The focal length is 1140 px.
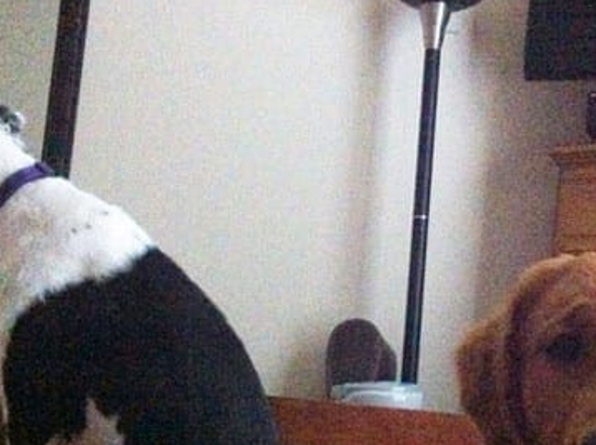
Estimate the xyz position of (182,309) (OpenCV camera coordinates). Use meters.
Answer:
(-0.20, 0.15, 2.01)

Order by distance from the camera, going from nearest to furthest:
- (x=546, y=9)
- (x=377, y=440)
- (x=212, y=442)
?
(x=212, y=442)
(x=377, y=440)
(x=546, y=9)

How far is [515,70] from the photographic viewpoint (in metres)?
3.18

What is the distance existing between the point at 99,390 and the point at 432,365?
1.31 meters

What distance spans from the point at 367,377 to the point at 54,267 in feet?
3.36

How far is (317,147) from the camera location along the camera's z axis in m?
3.16

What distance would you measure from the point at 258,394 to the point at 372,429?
46 centimetres

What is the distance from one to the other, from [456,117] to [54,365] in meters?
1.56

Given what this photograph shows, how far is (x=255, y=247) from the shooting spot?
3.12m

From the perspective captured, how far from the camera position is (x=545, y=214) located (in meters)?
3.14

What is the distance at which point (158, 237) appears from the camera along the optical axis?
3.11 meters

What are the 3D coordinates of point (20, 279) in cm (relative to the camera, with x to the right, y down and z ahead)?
(-49, 10, 207)

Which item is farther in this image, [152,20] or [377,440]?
[152,20]

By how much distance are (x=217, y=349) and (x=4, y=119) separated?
2.70ft

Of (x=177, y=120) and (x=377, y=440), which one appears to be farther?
(x=177, y=120)

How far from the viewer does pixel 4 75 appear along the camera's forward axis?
3.16 metres

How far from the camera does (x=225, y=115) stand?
3.18m

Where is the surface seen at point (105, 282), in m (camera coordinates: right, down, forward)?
(-0.34, 0.11, 2.04)

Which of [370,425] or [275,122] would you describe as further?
[275,122]

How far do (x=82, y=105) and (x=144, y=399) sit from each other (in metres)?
1.44

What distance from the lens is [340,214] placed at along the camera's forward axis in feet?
10.3

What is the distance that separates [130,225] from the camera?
7.15ft

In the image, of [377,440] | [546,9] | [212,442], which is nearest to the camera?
[212,442]
